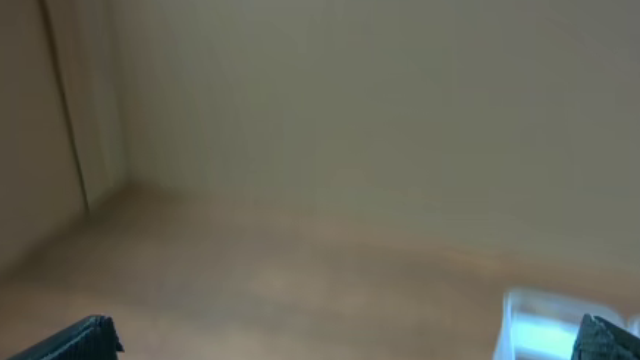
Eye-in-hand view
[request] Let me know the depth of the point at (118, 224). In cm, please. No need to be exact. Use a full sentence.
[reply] The camera sees the point at (118, 224) at a depth of 77 centimeters.
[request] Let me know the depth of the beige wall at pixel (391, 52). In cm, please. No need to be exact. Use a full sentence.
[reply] The camera sees the beige wall at pixel (391, 52) at a depth of 65 centimeters.
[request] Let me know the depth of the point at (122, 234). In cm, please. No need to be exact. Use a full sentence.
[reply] The camera sees the point at (122, 234) at a depth of 75 centimeters.
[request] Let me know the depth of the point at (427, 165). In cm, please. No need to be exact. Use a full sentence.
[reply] The camera sees the point at (427, 165) at a depth of 72 centimeters.
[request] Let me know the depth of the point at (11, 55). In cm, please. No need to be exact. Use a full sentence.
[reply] The camera sees the point at (11, 55) at a depth of 65 centimeters.
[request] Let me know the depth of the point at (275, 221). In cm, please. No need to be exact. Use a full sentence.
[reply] The camera sees the point at (275, 221) at a depth of 80 centimeters.
